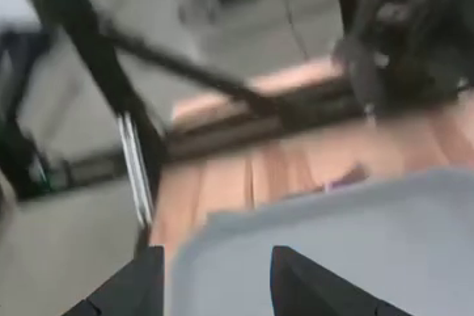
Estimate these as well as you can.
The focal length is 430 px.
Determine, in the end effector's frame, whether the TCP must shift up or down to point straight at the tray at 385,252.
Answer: down
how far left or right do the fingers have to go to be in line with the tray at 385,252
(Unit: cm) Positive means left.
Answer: -20.1
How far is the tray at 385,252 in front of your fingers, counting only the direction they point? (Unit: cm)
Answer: 28.1
